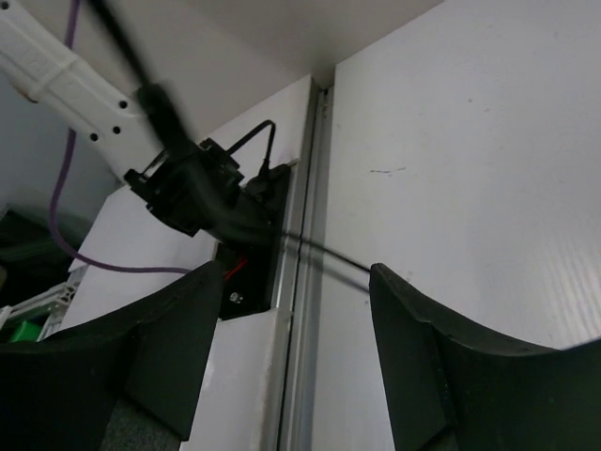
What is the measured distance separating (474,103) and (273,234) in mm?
240

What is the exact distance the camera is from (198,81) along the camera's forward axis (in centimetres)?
60.6

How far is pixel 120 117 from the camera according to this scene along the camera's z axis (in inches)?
11.90

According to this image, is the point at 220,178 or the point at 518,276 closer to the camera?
the point at 518,276

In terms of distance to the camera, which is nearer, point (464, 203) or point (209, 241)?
point (464, 203)

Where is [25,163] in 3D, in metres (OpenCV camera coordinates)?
(-1.406, -0.293, 1.810)

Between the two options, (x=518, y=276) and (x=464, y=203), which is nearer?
(x=518, y=276)

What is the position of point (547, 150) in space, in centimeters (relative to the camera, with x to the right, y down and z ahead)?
(18.2, -5.5, 27.7)

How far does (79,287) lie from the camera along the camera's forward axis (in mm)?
680

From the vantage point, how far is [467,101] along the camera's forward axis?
356 mm

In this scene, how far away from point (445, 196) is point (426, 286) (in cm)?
8.2

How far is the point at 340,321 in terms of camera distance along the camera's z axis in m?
0.30

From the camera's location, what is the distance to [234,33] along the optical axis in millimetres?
538

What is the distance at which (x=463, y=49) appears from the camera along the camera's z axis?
40.3 centimetres

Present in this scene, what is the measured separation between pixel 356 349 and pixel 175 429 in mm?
202

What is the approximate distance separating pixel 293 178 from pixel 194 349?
1.157 feet

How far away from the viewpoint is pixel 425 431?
77 mm

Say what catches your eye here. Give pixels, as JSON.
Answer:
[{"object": "cable", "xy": [340, 258]}]
